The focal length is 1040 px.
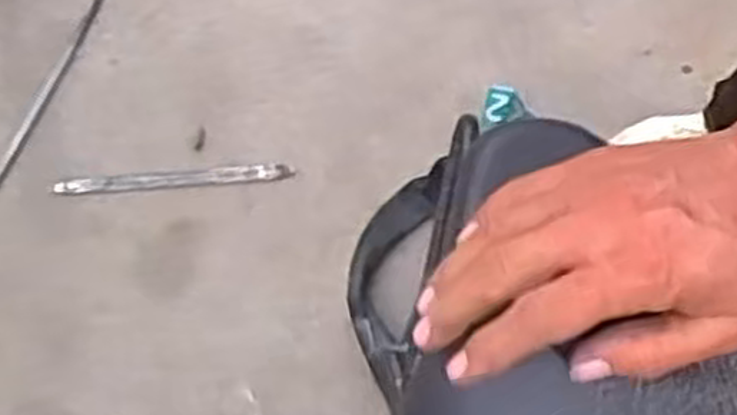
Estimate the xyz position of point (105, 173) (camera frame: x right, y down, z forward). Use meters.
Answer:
(-0.315, -0.040, 1.255)

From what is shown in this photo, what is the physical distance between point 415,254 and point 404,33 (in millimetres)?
297

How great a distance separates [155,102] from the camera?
1.273 meters

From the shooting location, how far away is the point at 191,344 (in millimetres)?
1213

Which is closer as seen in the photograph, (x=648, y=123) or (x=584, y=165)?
(x=584, y=165)

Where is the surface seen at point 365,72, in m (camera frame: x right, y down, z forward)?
(-0.004, -0.170, 1.311)

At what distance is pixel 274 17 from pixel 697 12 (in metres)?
0.548

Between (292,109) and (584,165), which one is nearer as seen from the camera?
(584,165)

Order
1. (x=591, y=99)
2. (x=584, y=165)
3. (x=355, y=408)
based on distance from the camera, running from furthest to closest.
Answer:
(x=591, y=99) → (x=355, y=408) → (x=584, y=165)

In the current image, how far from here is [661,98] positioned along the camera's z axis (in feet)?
4.371

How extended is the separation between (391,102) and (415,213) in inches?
5.99

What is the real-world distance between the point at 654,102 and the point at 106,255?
2.335 ft

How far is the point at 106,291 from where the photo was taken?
122.9 centimetres

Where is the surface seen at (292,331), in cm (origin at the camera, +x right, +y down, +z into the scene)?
(-8.8, 14.4, 121.5)

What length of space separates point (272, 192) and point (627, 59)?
1.601 ft

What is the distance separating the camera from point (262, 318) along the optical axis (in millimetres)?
1218

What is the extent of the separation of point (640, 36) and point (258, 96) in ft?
1.633

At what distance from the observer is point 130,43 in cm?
128.7

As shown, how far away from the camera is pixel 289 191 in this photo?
126.3cm

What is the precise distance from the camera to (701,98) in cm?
132.6

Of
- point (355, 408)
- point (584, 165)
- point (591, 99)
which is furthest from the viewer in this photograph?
point (591, 99)

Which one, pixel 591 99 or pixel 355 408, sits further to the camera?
pixel 591 99

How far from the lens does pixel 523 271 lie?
0.397m
